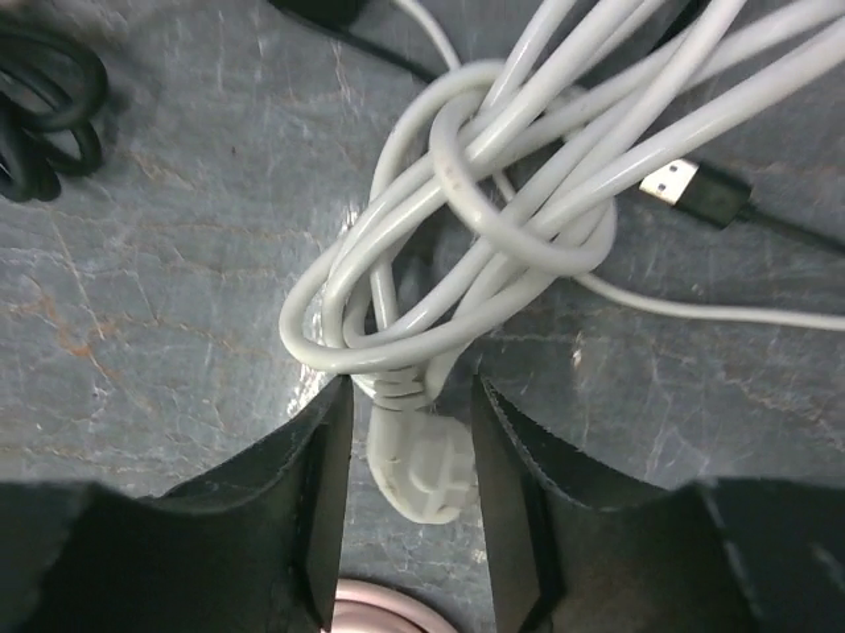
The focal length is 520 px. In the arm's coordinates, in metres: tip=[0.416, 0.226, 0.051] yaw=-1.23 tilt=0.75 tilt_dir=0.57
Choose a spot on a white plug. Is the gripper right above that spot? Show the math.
White plug: pixel (423, 472)
Going straight down, the gripper lands at: (420, 380)
Offset right in the image ≈ 0.002 m
Offset up in the image ≈ -0.028 m
Image right, in the arm's axes = (cos(yaw), sin(yaw)) = (cos(-1.23), sin(-1.23)) = (0.334, -0.942)
Image up, in the arm's axes = (-sin(yaw), cos(yaw)) = (0.942, 0.334)
Move = offset right × image right + offset up × image up = 0.002 × (0.334, -0.942) + (-0.028) × (0.942, 0.334) = (-0.026, -0.011) m
Target = tip + move = (0.416, 0.226) + (-0.026, -0.011) = (0.390, 0.215) m
Length of the move = √((-0.026)² + (-0.011)²) = 0.028 m
Lined up (within 0.02 m)? 0.028 ≥ 0.02, so no
